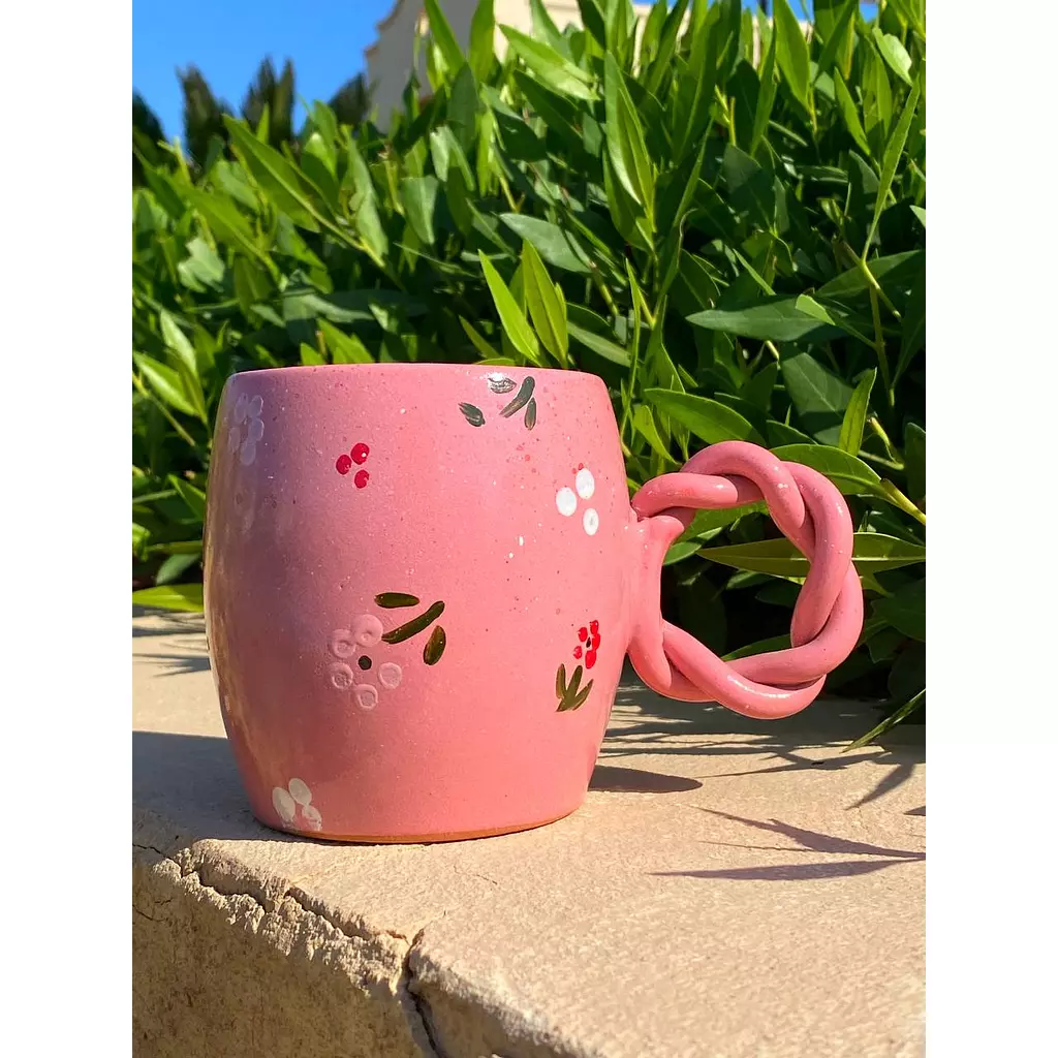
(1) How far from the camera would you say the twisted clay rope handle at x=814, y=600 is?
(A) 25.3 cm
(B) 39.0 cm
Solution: (B) 39.0 cm
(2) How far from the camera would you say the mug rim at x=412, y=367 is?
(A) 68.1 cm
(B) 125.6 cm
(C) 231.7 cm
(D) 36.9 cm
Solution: (D) 36.9 cm
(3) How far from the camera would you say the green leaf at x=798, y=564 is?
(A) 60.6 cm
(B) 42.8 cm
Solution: (B) 42.8 cm
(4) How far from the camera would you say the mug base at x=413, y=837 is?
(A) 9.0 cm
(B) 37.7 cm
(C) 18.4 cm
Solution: (B) 37.7 cm
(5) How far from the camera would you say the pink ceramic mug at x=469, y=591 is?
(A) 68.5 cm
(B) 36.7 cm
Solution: (B) 36.7 cm
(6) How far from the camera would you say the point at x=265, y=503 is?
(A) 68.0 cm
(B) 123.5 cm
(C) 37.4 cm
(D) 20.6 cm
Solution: (C) 37.4 cm
